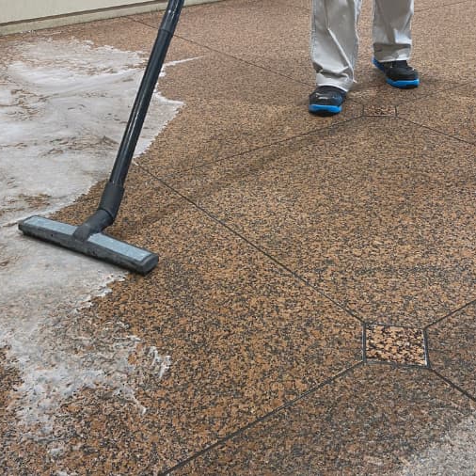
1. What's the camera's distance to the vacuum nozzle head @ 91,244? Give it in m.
2.172
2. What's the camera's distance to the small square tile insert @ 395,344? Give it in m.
1.901
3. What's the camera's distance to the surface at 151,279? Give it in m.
2.114
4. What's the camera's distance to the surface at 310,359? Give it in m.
1.867
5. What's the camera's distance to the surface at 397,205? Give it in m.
2.427
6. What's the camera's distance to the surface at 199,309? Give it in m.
2.013
